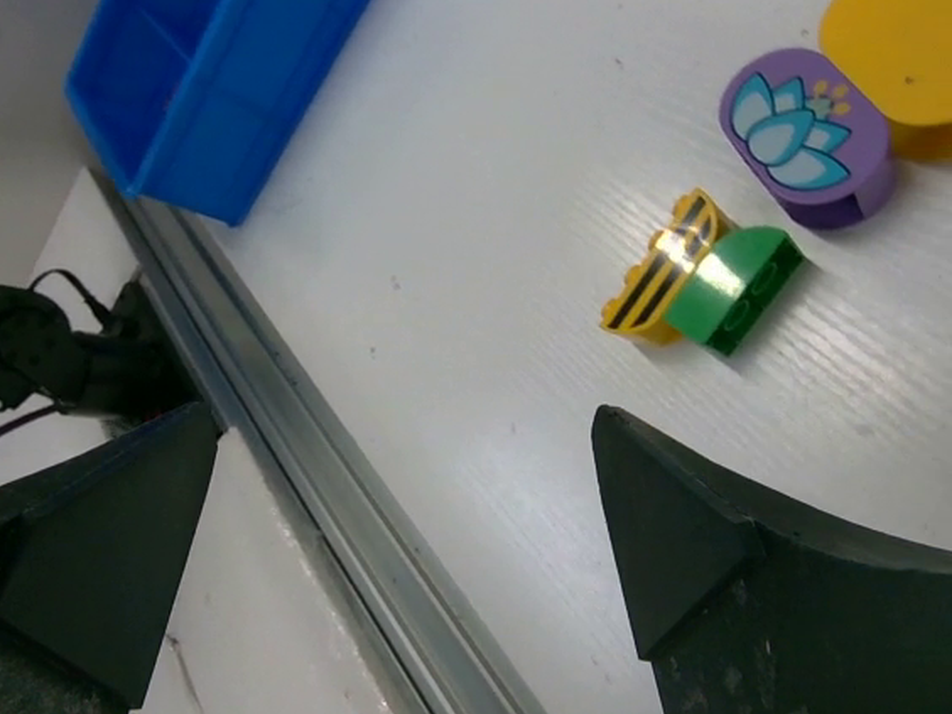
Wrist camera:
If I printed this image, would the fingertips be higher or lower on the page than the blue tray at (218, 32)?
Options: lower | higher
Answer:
lower
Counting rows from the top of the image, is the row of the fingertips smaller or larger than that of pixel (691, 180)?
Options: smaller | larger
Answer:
larger
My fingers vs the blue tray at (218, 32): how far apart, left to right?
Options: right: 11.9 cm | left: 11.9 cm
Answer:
left: 11.9 cm
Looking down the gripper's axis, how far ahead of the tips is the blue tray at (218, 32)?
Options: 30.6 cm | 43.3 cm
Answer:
30.6 cm
